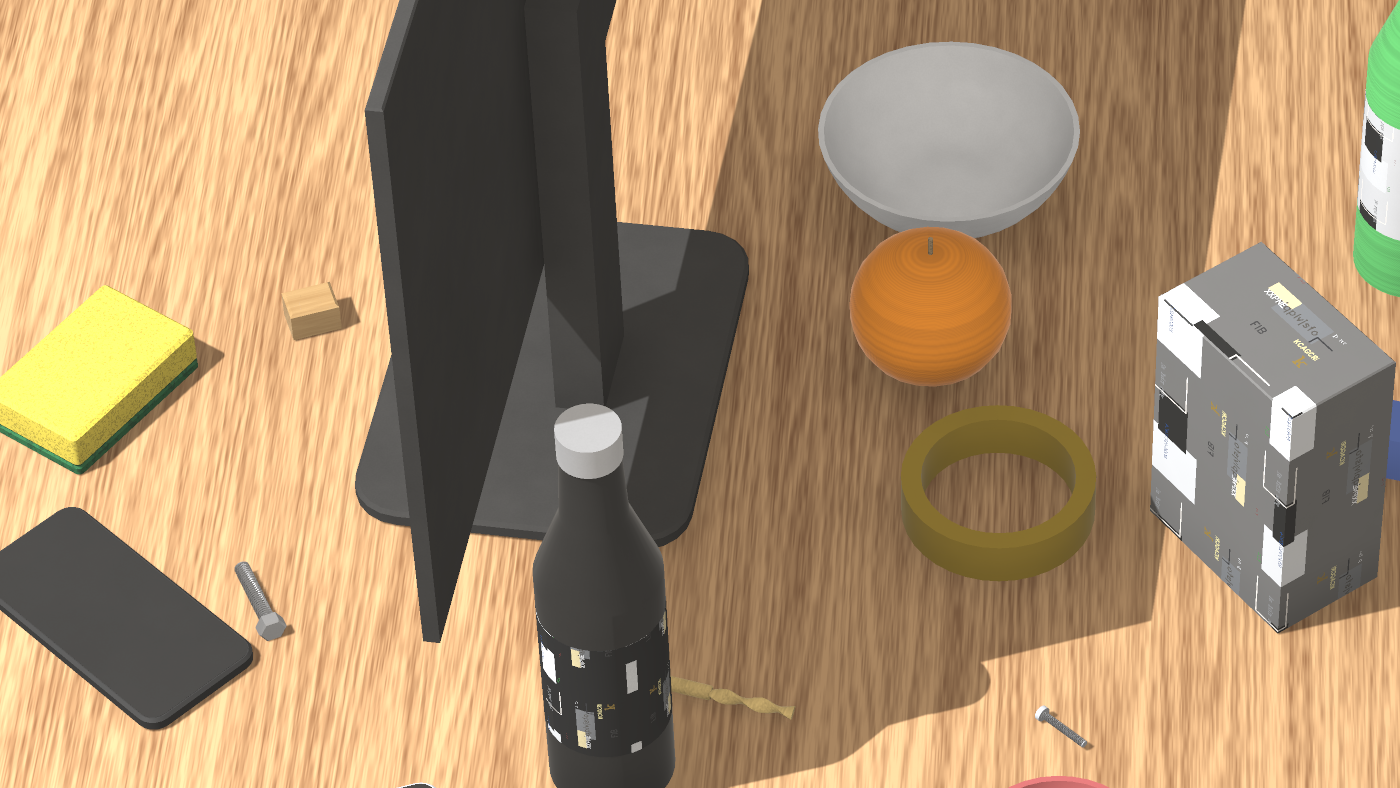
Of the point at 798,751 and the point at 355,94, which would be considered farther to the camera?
the point at 355,94

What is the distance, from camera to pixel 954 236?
2627 mm

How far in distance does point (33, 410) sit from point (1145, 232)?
581mm

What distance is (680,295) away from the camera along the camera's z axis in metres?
2.69

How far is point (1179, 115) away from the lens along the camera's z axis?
278.6 cm

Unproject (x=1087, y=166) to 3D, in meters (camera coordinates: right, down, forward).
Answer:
(0.204, -0.120, 2.762)

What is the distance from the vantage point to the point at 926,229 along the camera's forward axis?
2633 mm

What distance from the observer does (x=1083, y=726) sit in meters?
2.50

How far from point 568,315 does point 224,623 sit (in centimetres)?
22.7

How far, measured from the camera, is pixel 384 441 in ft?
8.62

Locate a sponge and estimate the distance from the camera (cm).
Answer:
(94, 379), 264.0 cm

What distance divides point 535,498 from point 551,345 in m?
0.08

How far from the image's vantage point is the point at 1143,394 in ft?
8.68

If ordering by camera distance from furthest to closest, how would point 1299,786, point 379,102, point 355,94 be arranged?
point 355,94, point 1299,786, point 379,102

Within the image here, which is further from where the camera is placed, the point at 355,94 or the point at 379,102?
the point at 355,94

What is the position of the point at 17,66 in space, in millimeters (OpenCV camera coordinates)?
(-370, -177, 2844)

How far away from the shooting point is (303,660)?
254.2cm

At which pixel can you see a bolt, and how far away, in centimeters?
(260, 604), 255.6 centimeters

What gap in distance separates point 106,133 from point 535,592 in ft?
1.75
